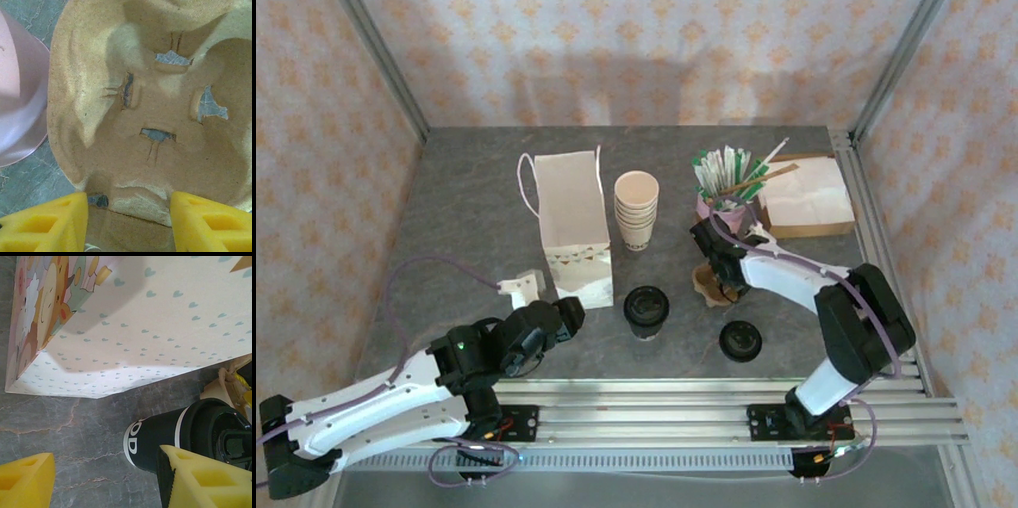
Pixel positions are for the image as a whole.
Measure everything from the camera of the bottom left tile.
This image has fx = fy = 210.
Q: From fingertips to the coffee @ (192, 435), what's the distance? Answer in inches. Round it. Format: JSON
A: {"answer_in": 5}
